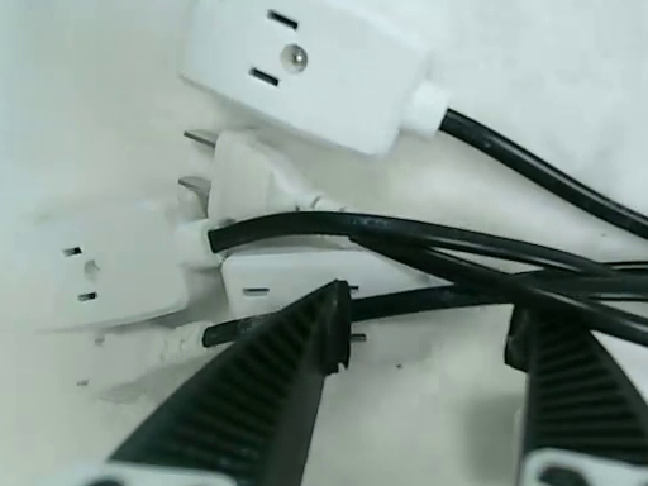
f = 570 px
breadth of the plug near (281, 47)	0.028 m
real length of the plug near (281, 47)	0.054 m
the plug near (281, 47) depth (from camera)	0.114 m
